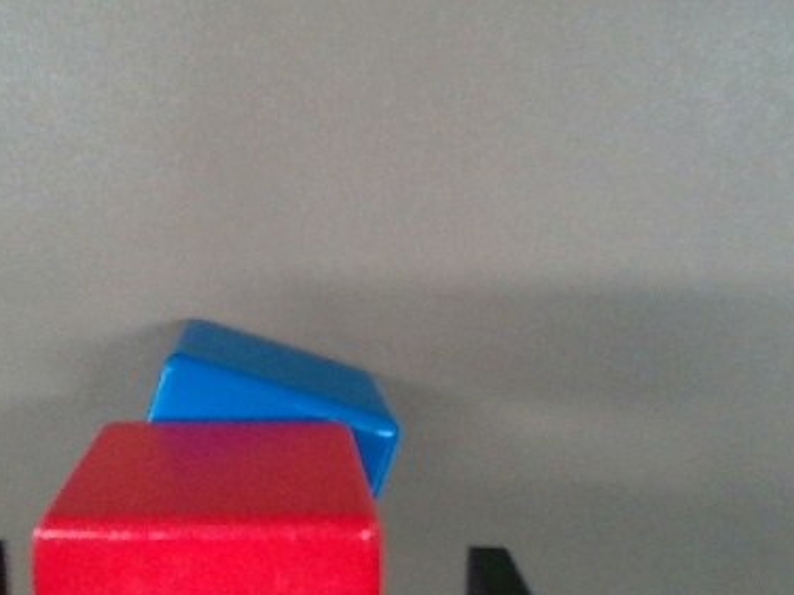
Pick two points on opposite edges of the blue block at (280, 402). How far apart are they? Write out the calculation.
Physical size ~ 5.0 cm
Edges: (164, 366), (396, 439)
Size in pixels = sqrt((396 - 164)**2 + (439 - 366)**2) = 243 px
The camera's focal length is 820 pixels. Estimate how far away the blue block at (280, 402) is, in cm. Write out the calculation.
Distance from the camera = focal length * physical size / size in pixels = 820 * 5.0 / 243 = 16.9 cm
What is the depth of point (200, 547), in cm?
12.0
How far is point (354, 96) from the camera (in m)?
0.20
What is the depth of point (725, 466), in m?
0.22
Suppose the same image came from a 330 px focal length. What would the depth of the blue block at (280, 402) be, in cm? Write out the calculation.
Distance from the camera = focal length * physical size / size in pixels = 330 * 5.0 / 243 = 6.8 cm
